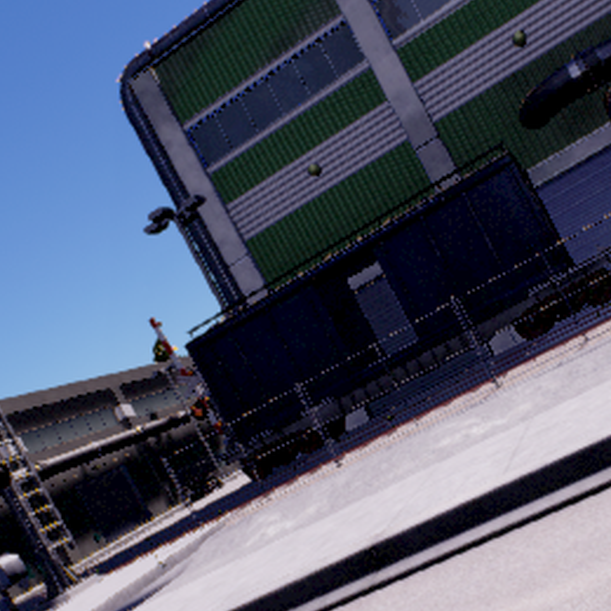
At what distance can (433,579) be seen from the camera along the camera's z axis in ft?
17.6

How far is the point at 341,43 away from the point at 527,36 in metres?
6.30

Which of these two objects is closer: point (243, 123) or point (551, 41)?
point (551, 41)

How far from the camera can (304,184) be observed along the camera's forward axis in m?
27.4

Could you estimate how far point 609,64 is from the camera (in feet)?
71.4

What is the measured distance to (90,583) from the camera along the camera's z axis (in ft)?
63.4

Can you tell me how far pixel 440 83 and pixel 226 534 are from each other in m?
16.2

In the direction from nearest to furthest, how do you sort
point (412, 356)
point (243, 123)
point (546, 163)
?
point (412, 356) < point (546, 163) < point (243, 123)

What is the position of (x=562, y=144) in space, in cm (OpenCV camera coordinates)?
(840, -516, 2386)

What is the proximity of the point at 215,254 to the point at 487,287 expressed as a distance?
1278 centimetres

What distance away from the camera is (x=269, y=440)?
75.6ft

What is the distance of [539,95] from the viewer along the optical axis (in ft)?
75.1

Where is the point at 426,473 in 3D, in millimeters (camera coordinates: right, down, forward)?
(1460, 2000, 8647)

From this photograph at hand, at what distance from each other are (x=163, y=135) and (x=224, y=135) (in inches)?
89.4

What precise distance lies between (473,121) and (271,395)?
36.7 feet

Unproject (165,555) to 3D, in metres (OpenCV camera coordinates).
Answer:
(-3.04, 5.70, 17.23)

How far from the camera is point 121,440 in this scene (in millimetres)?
53642

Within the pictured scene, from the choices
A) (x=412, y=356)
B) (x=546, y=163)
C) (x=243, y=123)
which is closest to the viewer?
(x=412, y=356)

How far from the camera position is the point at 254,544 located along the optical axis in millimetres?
14762

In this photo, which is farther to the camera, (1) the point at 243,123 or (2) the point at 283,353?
(1) the point at 243,123

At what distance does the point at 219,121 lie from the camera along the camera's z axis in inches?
1127

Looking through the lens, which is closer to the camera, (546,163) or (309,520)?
(309,520)

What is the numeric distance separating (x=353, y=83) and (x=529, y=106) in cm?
627
